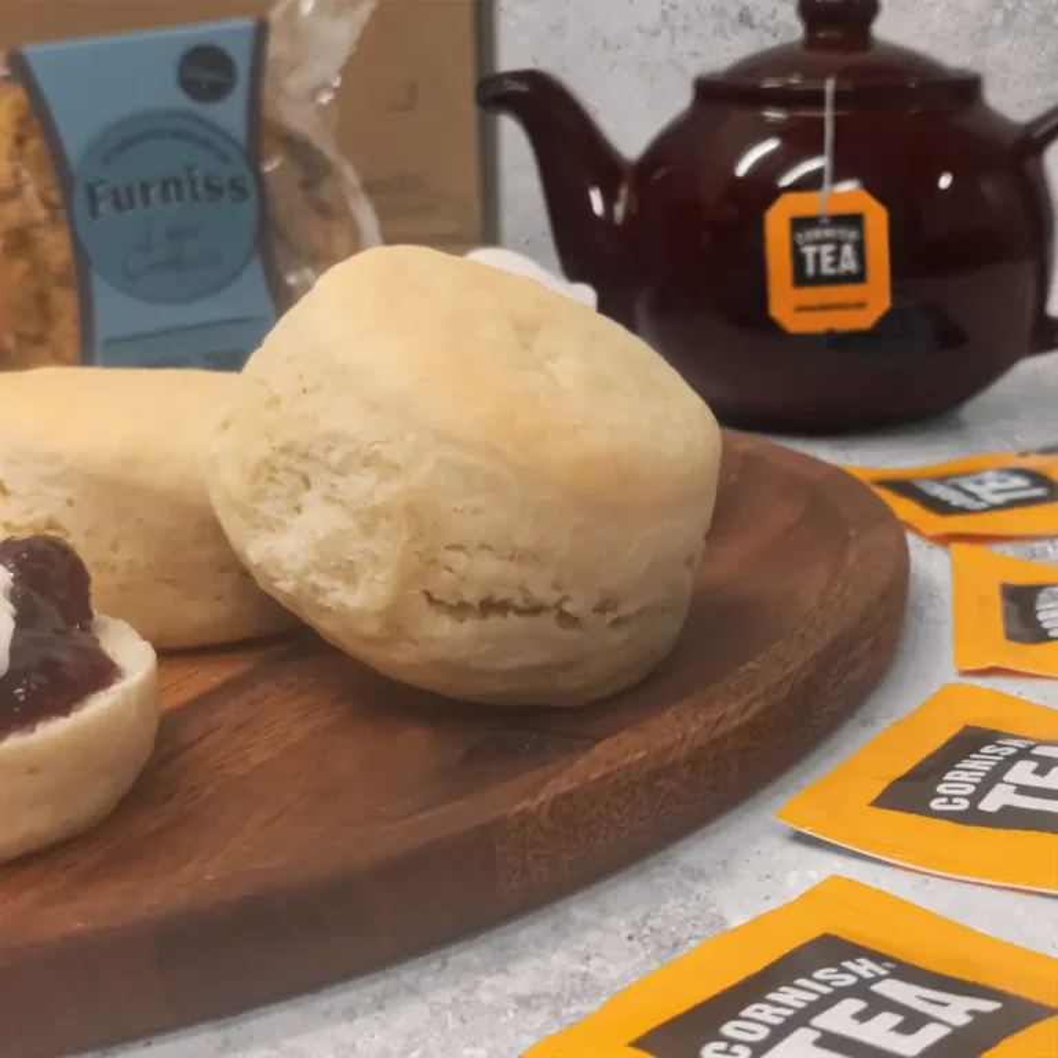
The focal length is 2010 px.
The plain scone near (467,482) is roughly 7 cm across.
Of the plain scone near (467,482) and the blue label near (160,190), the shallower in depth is the plain scone.
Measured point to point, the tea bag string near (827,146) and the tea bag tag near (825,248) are 2 cm apart.
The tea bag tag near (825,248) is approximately 3 cm in width.
